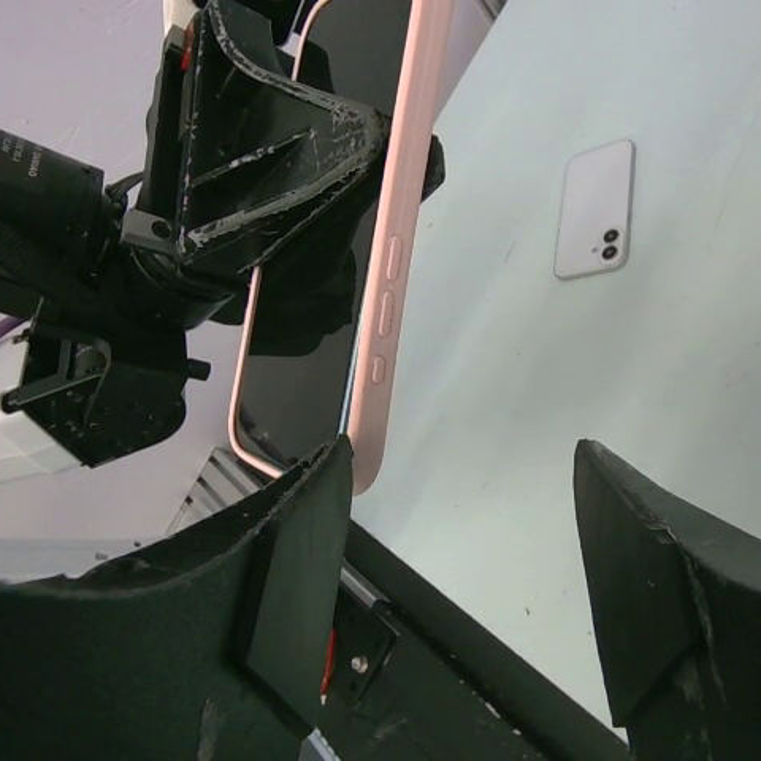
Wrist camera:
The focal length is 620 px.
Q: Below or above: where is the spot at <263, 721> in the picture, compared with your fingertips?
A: Below.
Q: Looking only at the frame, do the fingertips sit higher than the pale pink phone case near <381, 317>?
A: No.
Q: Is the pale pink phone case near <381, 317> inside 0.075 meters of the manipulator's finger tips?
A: Yes.
